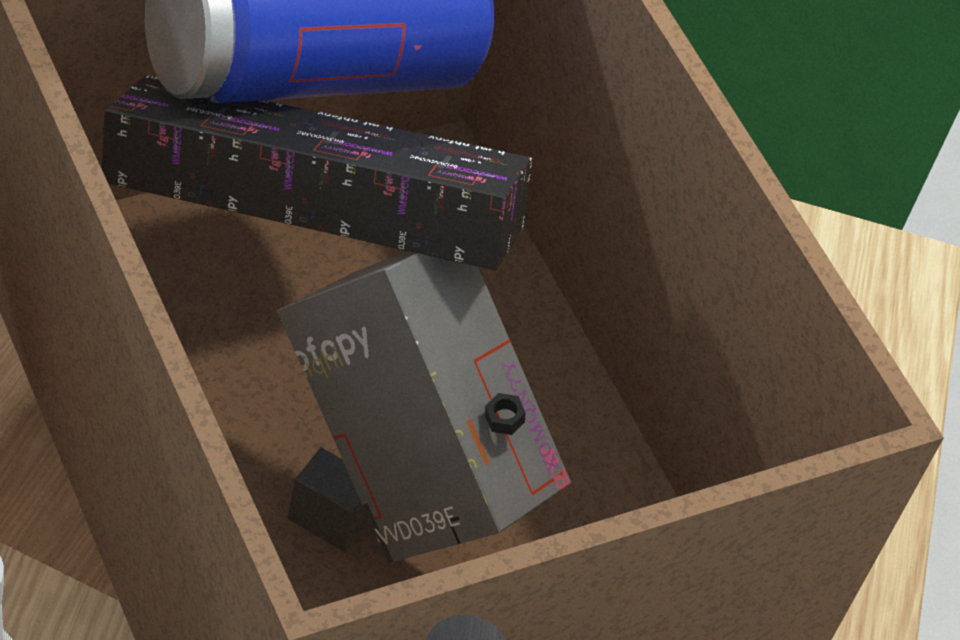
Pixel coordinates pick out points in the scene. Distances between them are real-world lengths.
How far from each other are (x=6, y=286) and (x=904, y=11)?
64.0 cm

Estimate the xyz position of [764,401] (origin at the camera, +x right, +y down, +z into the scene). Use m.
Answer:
(0.134, 0.038, 1.157)

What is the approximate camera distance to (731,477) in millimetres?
1206

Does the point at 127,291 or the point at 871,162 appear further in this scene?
the point at 871,162

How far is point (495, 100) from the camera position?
1.355 metres

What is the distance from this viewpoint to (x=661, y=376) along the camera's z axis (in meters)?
1.250

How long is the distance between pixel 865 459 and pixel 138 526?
0.326 meters

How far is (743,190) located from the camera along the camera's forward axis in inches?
44.34

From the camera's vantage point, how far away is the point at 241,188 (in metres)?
1.119

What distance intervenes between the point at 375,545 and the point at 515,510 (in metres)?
0.128

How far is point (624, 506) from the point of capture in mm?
1258

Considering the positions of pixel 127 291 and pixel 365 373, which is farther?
pixel 365 373

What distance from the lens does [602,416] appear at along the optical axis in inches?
50.79

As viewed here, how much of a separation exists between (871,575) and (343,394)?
310mm

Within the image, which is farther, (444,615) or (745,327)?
(745,327)

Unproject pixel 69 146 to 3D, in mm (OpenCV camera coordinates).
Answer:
(-177, -75, 1057)

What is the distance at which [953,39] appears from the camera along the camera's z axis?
1.588m

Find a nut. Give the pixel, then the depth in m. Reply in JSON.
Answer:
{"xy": [506, 404], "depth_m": 1.113}
